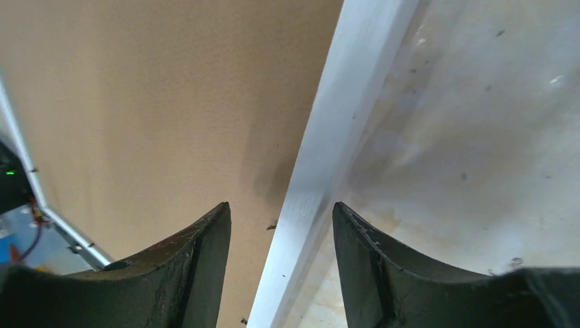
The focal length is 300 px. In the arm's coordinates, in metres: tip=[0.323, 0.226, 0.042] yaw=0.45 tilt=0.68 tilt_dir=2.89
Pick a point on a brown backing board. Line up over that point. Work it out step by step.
Brown backing board: at (162, 88)
Where the gripper would land: (297, 193)
Error right in the image ~ -0.108 m
Error up in the image ~ 0.045 m
Image right, in the arm's axes = (cos(yaw), sin(yaw)) = (cos(0.45), sin(0.45)) = (0.900, 0.435)
Image up, in the arm's axes = (-sin(yaw), cos(yaw)) = (-0.435, 0.900)
Move = error right * image right + error up * image up = -0.108 * (0.900, 0.435) + 0.045 * (-0.435, 0.900) = (-0.117, -0.006) m
Target = tip + move = (0.323, 0.226) + (-0.117, -0.006) = (0.206, 0.220) m
Distance to move = sqrt((-0.117)**2 + (-0.006)**2) = 0.117 m
Lined up before moving (within 0.02 m)? 0.117 >= 0.02, so no
